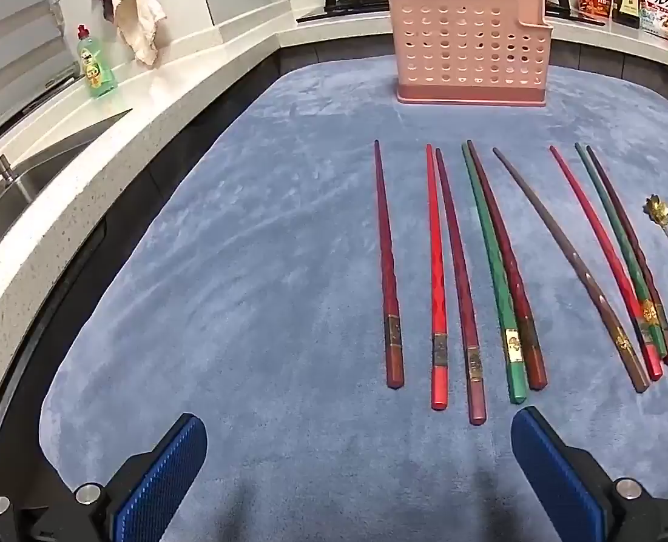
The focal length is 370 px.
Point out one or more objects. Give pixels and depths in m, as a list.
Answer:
- chopsticks (497,270): 0.205 m
- blue cloth (246,286): 0.239 m
- pink holder (470,46): 0.336 m

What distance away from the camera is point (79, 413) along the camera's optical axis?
0.633ft

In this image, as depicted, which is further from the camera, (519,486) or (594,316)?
(594,316)

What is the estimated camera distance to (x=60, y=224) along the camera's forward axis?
0.269 meters

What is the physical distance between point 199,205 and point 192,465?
0.266m

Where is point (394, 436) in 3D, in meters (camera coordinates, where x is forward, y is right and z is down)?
(0.156, 0.027, 0.075)

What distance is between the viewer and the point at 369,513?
5.27 inches

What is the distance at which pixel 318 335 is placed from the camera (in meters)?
0.203

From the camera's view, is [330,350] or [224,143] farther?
[224,143]

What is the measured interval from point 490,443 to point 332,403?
78 mm

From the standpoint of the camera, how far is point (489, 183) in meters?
0.271

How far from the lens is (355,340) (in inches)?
7.71

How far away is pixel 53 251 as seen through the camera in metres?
0.261

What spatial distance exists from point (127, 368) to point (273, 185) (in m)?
0.192

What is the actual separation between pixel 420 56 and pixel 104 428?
44.5 cm

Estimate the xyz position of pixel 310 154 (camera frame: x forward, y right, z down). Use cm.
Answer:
(34.5, -2.3, -11.1)

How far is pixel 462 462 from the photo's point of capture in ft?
0.464

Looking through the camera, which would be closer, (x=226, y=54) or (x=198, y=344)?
(x=198, y=344)
